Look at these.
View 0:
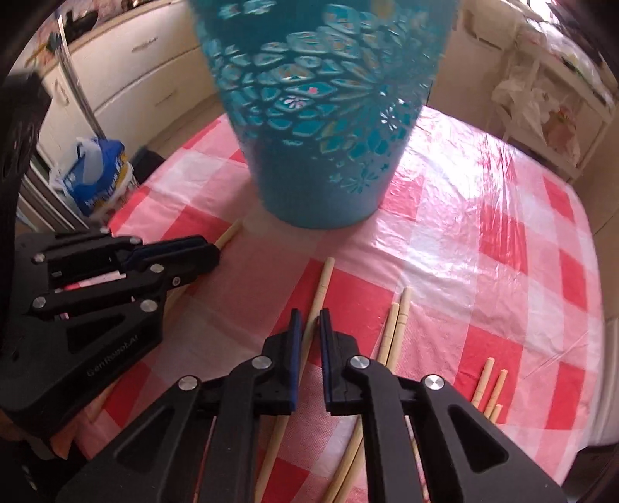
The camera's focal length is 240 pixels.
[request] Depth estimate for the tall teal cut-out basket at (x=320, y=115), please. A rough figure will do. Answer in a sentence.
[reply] The camera sees the tall teal cut-out basket at (x=320, y=115) at a depth of 7 centimetres.
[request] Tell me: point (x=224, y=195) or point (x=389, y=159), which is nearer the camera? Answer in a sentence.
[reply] For point (x=224, y=195) versus point (x=389, y=159), closer to the camera is point (x=389, y=159).
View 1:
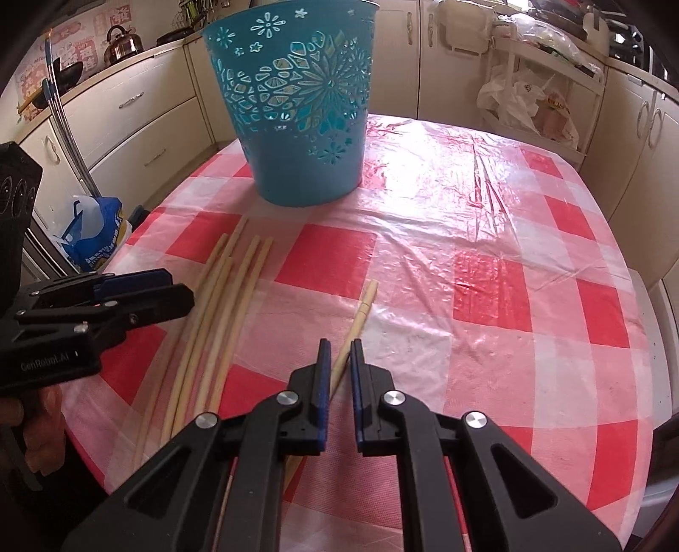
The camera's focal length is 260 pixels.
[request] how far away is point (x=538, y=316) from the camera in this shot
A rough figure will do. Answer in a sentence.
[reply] Along the camera's viewing axis, point (x=538, y=316) is 13 centimetres out.
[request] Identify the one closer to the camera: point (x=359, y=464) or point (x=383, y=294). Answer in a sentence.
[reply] Of point (x=359, y=464) and point (x=383, y=294), the one in front from the camera's view is point (x=359, y=464).
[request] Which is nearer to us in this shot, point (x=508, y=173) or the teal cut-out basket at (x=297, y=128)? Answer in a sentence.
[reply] Out of point (x=508, y=173) and the teal cut-out basket at (x=297, y=128), closest to the camera is the teal cut-out basket at (x=297, y=128).
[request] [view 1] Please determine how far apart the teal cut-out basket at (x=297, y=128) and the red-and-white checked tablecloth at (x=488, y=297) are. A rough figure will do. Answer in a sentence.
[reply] The 3D distance between the teal cut-out basket at (x=297, y=128) and the red-and-white checked tablecloth at (x=488, y=297) comes to 16 centimetres.
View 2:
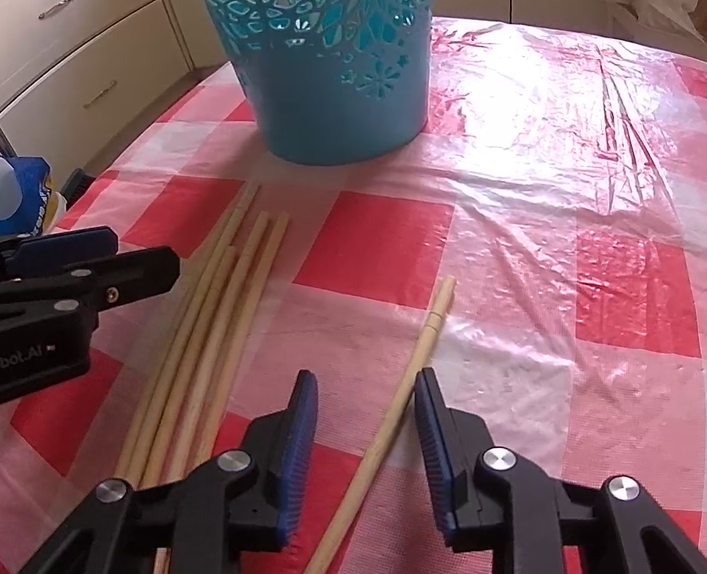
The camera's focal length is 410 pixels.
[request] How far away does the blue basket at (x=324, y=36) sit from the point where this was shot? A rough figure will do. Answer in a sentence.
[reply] The range from the camera to the blue basket at (x=324, y=36) is 14 centimetres.
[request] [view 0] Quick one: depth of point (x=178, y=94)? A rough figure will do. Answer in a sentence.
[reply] Point (x=178, y=94) sits 85 centimetres from the camera.
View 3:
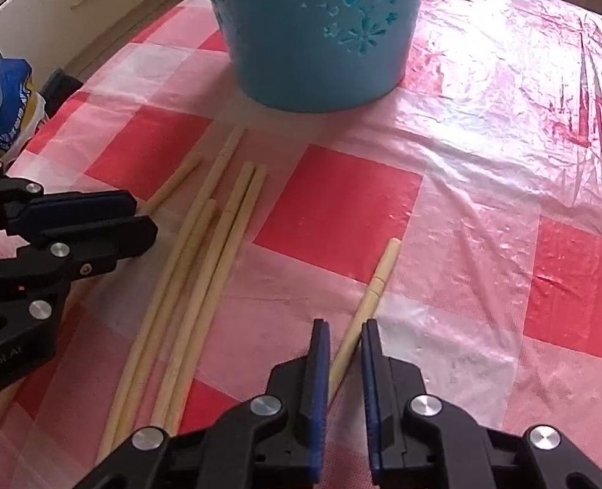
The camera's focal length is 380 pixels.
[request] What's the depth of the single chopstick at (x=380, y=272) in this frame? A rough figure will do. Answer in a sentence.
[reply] From the lens, the single chopstick at (x=380, y=272) is about 14 centimetres away.
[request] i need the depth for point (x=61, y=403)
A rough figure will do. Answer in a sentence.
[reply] The depth of point (x=61, y=403) is 12 centimetres.
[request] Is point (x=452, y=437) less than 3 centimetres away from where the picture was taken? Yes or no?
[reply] no
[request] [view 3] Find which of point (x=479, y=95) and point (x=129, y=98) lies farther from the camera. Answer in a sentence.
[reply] Out of point (x=479, y=95) and point (x=129, y=98), the one further from the camera is point (x=129, y=98).
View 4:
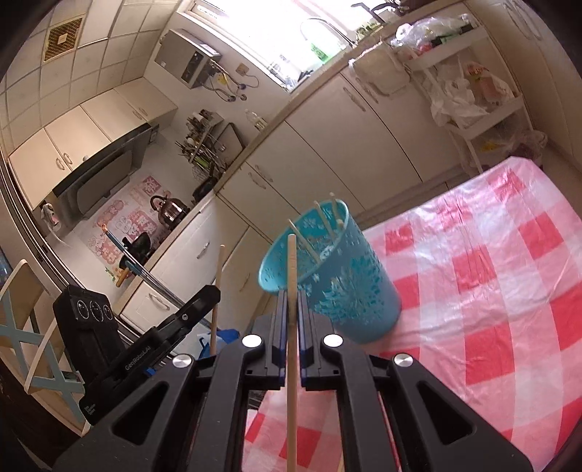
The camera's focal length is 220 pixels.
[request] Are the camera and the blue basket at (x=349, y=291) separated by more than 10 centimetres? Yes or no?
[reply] yes
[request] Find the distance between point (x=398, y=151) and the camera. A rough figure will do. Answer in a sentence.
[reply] The z-distance from the camera to point (x=398, y=151) is 90 centimetres.
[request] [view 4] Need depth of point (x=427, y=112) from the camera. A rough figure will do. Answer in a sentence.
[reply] The depth of point (x=427, y=112) is 71 centimetres.
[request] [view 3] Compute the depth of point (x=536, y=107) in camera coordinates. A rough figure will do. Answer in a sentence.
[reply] The camera is separated from point (x=536, y=107) by 17 centimetres.
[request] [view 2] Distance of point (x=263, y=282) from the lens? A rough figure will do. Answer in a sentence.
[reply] The image puts point (x=263, y=282) at a depth of 17 centimetres.
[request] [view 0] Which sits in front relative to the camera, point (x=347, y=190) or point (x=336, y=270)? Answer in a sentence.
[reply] Between point (x=336, y=270) and point (x=347, y=190), the nearer to the camera turns out to be point (x=347, y=190).
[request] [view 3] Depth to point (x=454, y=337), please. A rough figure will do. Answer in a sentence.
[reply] From where the picture was taken, point (x=454, y=337) is about 12 centimetres away.
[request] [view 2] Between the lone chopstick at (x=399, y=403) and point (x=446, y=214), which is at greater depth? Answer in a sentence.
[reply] Of the pair the lone chopstick at (x=399, y=403) and point (x=446, y=214), the one farther out is point (x=446, y=214).
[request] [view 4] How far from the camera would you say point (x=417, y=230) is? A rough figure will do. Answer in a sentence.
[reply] The z-distance from the camera to point (x=417, y=230) is 33 centimetres.
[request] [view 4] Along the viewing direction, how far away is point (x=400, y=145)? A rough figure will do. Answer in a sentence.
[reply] From the lens, point (x=400, y=145) is about 88 centimetres away.
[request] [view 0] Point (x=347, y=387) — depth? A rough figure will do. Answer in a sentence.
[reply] From where the picture was taken, point (x=347, y=387) is about 7 centimetres away.
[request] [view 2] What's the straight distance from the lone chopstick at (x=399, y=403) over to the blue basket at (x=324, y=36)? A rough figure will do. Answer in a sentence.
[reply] A string stretched from the lone chopstick at (x=399, y=403) to the blue basket at (x=324, y=36) would measure 14 centimetres.
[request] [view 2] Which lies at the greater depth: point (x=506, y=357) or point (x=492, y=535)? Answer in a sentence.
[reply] Of the pair point (x=506, y=357) and point (x=492, y=535), the one farther out is point (x=506, y=357).
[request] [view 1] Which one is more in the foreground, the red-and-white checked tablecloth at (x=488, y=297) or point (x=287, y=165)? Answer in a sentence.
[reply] Looking at the red-and-white checked tablecloth at (x=488, y=297) and point (x=287, y=165), the camera sits closer to the red-and-white checked tablecloth at (x=488, y=297).
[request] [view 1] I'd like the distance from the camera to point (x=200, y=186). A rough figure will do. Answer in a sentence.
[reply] The estimated depth of point (x=200, y=186) from the camera is 24 centimetres.
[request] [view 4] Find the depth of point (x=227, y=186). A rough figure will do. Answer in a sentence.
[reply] The distance from the camera to point (x=227, y=186) is 141 centimetres.
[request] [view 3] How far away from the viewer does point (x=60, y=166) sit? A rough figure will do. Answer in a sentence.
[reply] Point (x=60, y=166) sits 19 centimetres from the camera.
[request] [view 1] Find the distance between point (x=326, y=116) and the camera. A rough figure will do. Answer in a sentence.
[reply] In camera coordinates, point (x=326, y=116) has a depth of 14 centimetres.
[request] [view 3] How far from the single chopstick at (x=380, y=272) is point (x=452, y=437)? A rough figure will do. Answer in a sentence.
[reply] Measured in 3D, the distance from point (x=452, y=437) to the single chopstick at (x=380, y=272) is 8 centimetres.
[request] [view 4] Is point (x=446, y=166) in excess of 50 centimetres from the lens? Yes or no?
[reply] yes
